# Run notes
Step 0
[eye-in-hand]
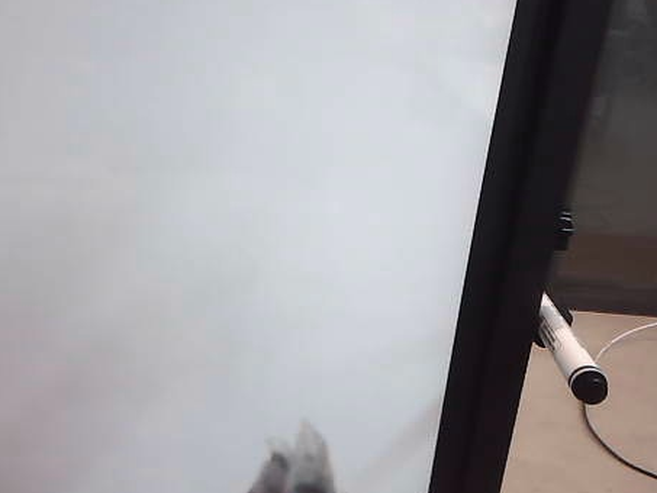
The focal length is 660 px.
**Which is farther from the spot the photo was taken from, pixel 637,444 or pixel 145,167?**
Pixel 637,444 is the farther one.

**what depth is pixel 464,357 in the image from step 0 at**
Roughly 34.5 cm from the viewpoint.

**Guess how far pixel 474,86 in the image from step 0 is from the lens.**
Depth: 29.1 cm.

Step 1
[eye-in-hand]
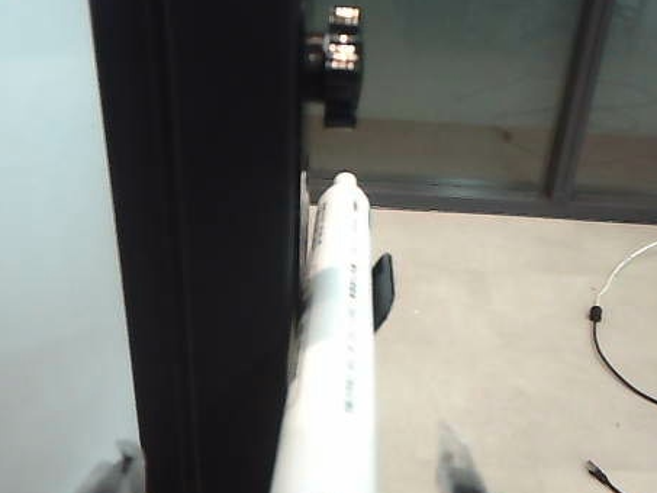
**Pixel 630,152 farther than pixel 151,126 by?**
Looks like 162.6 cm.

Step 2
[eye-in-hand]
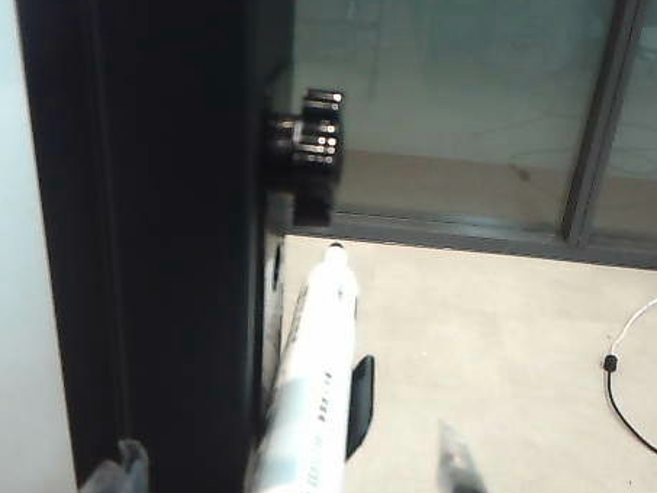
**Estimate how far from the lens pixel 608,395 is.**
Maybe 138.6 cm.

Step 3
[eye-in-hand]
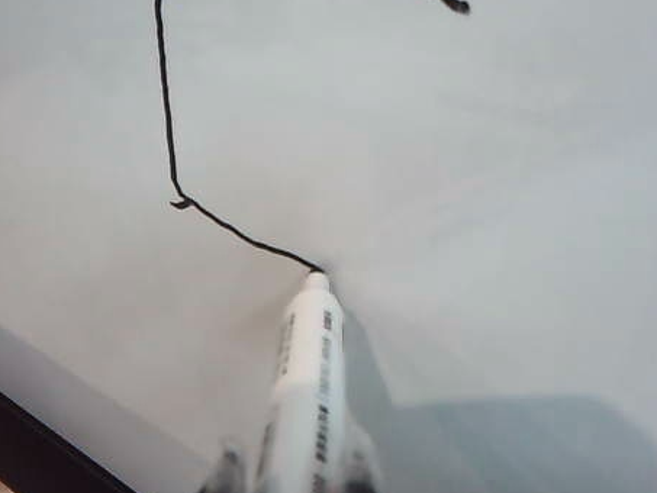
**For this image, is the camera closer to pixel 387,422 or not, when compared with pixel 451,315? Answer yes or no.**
no

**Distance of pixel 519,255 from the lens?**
Pixel 519,255 sits about 14.1 cm away.

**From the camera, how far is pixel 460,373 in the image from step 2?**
Around 141.4 cm.

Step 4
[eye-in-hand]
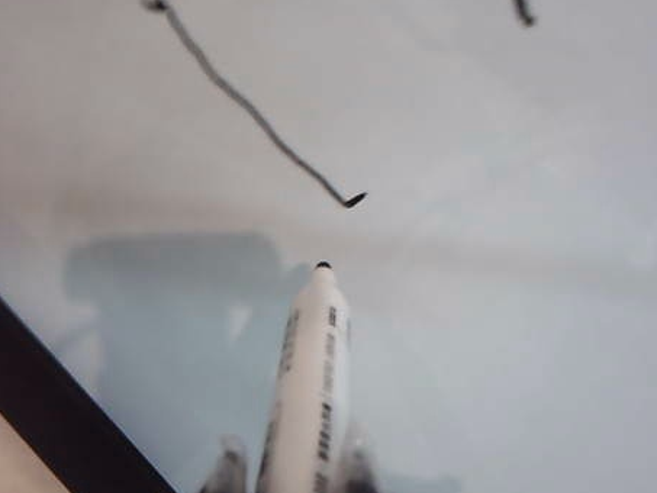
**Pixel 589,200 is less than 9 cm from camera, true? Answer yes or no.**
no

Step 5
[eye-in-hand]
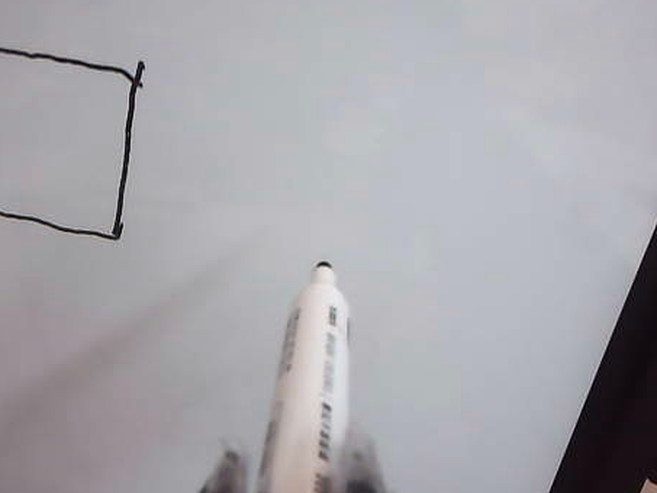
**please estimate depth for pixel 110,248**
Depth: 33.4 cm.

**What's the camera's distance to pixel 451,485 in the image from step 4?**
22.6 cm, roughly.

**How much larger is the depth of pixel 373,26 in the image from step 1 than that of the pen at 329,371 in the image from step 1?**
149.9 cm more distance.

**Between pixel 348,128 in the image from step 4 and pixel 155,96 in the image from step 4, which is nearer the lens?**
pixel 348,128 in the image from step 4

